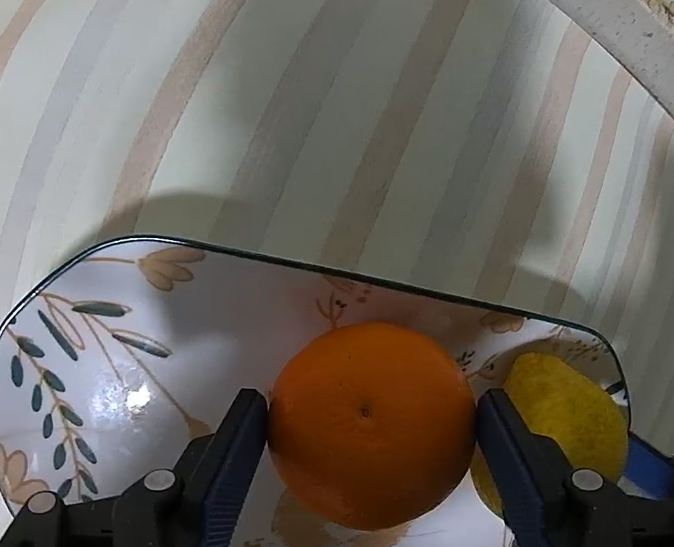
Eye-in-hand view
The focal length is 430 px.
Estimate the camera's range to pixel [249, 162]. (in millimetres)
143 mm
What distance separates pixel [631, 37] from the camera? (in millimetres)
150 mm
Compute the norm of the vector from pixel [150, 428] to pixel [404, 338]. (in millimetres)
98 mm
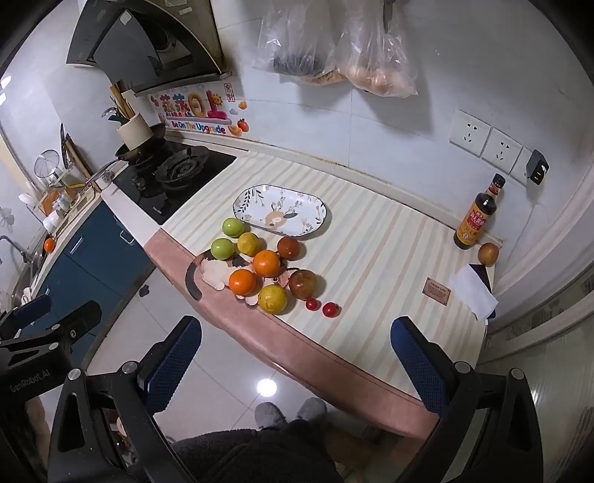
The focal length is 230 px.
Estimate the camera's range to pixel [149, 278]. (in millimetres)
1504 mm
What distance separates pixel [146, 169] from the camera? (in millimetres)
923 mm
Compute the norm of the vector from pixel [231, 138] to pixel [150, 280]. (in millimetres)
1247 mm
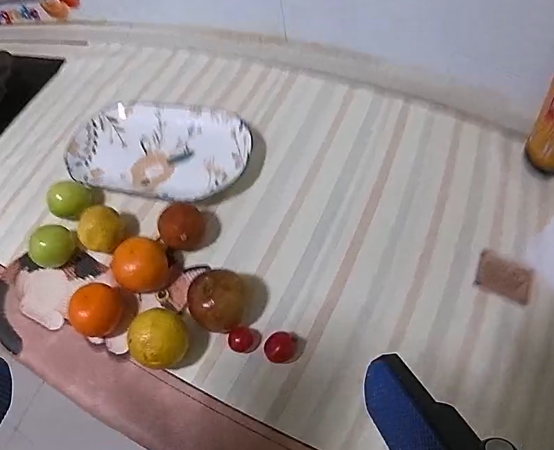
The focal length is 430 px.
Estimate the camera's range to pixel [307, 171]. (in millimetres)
548 mm
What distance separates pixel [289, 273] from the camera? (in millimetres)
478 mm
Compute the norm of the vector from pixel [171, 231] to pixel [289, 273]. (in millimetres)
139 mm
